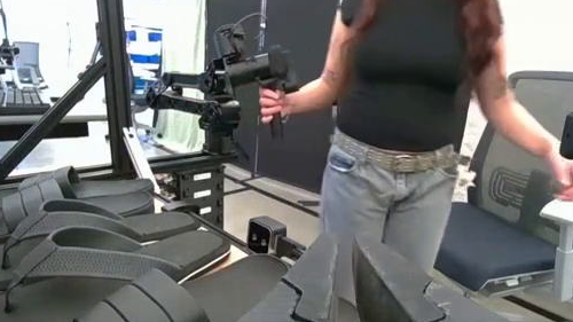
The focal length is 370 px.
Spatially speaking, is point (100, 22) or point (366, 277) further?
point (100, 22)

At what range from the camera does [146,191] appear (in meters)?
0.65

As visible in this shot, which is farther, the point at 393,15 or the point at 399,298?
the point at 393,15

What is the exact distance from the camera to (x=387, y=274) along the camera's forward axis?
74 millimetres

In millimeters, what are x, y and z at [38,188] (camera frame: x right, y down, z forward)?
(-341, 38, 526)

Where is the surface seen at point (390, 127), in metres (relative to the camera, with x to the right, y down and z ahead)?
(0.212, -0.067, 0.747)

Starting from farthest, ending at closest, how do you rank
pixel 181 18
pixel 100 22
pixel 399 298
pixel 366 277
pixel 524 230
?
1. pixel 181 18
2. pixel 524 230
3. pixel 100 22
4. pixel 366 277
5. pixel 399 298

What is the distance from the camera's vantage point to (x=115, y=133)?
29.71 inches

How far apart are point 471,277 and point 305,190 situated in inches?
95.98

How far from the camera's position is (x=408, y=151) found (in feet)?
2.44

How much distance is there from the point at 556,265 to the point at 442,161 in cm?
74.9

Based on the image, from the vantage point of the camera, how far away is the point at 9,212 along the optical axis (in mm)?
488

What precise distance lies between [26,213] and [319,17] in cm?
286.3

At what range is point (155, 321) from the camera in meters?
0.27

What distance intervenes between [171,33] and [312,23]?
1.87m

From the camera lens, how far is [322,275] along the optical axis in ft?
0.24

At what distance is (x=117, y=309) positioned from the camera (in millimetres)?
292
